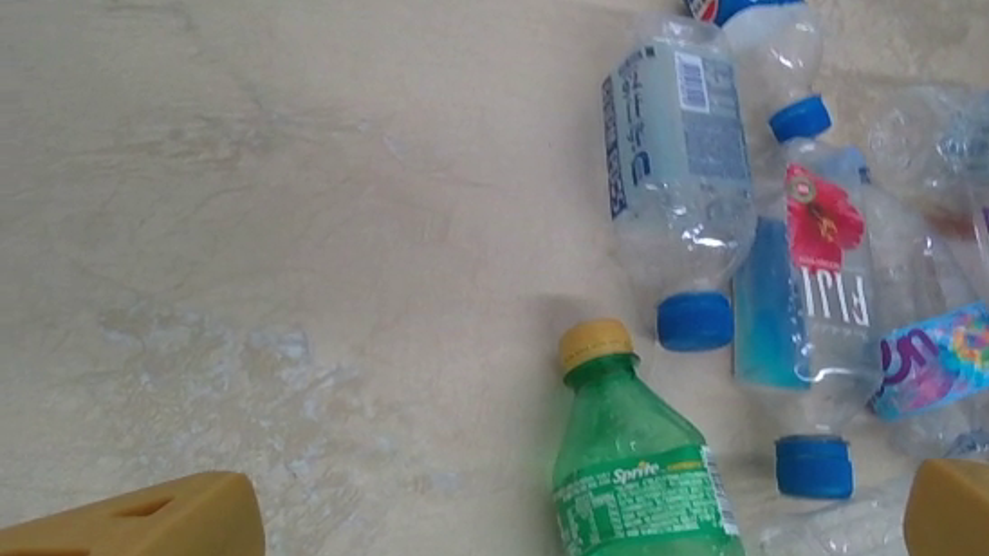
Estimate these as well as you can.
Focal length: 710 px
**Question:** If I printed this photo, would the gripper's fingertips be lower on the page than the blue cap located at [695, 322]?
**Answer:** yes

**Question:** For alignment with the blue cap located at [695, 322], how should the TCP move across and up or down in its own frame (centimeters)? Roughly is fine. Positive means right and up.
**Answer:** +5, -9

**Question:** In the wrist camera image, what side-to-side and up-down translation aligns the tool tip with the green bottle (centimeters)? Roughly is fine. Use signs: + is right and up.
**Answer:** +3, -12

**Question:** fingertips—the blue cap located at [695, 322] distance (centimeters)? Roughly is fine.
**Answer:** 21

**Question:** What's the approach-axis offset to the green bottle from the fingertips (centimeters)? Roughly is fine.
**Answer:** 9

